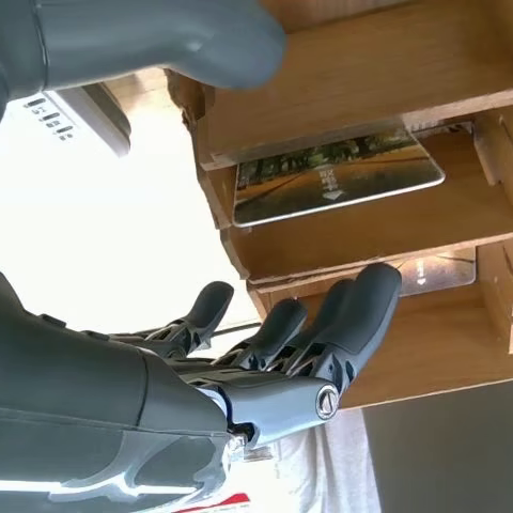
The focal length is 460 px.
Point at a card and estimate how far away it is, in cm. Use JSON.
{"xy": [368, 168], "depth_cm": 13.0}
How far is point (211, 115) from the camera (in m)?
0.160
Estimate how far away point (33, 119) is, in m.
0.189
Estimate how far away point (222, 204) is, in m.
0.160
